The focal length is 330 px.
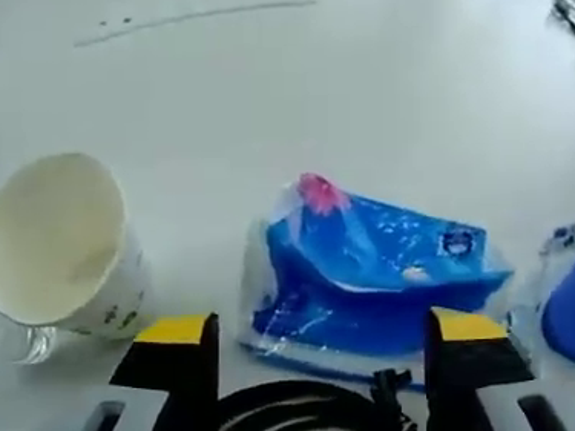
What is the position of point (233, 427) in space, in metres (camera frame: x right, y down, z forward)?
(-0.027, 0.101, 0.130)

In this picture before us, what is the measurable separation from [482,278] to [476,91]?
23.4 centimetres

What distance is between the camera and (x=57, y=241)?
11.9 centimetres

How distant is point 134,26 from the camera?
0.287 m

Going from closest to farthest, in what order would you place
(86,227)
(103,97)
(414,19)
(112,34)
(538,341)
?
(86,227) < (538,341) < (103,97) < (112,34) < (414,19)

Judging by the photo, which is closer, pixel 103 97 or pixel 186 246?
pixel 186 246

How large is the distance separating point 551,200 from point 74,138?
0.404m

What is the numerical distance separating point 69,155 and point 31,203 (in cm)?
2.9

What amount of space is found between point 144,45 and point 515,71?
449 mm

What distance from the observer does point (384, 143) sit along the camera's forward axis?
0.231 m

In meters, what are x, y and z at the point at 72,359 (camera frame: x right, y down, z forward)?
(-0.121, 0.084, 0.141)

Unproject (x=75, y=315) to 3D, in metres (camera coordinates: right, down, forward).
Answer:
(-0.067, 0.033, 0.084)

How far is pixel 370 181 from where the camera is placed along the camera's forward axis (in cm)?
21.3

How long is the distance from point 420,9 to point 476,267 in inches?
14.93

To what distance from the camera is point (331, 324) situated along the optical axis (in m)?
0.160

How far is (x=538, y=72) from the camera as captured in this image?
1.088 feet

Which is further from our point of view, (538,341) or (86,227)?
(538,341)

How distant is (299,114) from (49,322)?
212mm

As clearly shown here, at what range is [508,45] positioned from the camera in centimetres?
35.7

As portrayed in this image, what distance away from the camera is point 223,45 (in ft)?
0.903

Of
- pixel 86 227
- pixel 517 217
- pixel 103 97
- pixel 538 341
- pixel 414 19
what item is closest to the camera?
pixel 86 227

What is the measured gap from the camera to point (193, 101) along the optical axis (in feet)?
0.773
